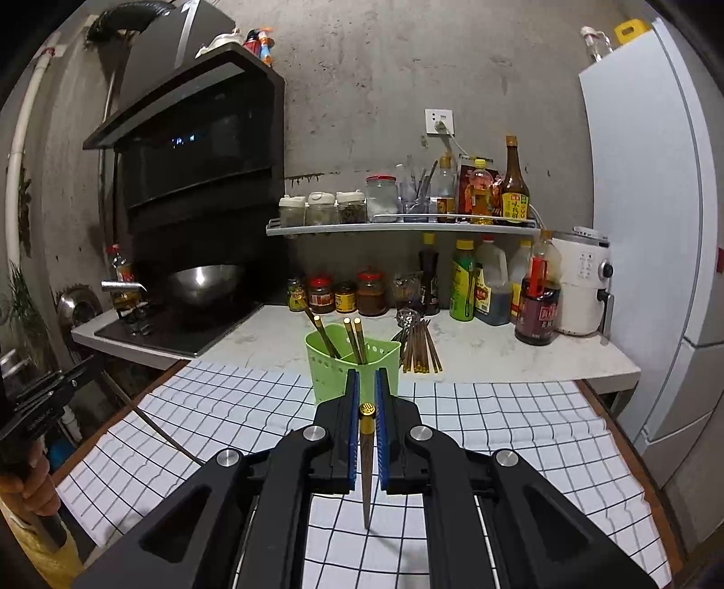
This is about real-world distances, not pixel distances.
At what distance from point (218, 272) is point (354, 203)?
577 mm

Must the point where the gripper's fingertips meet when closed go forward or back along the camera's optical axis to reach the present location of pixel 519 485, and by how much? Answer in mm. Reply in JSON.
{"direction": "back", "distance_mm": 82}

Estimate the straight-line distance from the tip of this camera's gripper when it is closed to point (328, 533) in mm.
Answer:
249

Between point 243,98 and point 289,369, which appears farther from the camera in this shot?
point 243,98

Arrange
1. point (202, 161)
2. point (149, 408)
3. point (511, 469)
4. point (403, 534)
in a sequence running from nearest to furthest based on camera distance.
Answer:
1. point (511, 469)
2. point (403, 534)
3. point (149, 408)
4. point (202, 161)

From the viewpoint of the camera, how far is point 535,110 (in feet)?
2.014

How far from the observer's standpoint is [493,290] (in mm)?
746

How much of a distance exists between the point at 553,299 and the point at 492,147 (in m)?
0.500

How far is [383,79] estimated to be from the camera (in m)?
0.672

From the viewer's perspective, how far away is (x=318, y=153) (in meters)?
0.799

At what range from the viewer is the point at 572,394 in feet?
1.397

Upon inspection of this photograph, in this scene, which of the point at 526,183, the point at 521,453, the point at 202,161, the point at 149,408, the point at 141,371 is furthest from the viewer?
the point at 202,161

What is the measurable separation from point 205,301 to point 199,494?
0.844 meters

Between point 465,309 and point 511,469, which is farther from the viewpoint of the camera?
point 465,309

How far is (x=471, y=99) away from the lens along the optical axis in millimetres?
650

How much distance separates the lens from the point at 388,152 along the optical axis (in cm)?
76.6

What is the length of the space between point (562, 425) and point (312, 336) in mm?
454

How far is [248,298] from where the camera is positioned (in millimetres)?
973

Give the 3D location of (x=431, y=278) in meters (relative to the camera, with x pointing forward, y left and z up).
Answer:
(0.832, -0.203, 0.095)

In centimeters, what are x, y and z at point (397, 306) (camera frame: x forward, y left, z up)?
(85.0, -9.9, 0.9)

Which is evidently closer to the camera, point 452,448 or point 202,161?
point 452,448

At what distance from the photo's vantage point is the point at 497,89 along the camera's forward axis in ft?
2.020

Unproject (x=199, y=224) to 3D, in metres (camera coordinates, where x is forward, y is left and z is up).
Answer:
(0.917, 0.652, 0.331)

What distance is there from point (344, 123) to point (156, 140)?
83.1 centimetres

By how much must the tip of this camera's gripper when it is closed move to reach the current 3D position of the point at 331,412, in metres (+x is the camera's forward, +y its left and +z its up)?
(-0.042, 0.012, 0.003)

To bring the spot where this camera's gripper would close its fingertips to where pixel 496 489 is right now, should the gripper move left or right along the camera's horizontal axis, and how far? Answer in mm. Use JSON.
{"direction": "right", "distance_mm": 31}

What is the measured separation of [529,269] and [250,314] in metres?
0.880
